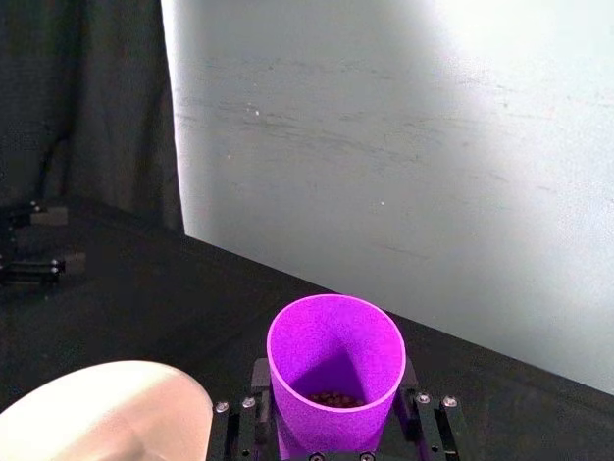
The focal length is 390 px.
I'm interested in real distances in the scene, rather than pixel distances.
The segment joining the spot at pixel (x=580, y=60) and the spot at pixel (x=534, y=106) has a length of 3.1in.
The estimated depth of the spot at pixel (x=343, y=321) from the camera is 6.4in.
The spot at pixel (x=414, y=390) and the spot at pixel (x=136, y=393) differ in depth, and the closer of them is the spot at pixel (x=414, y=390).
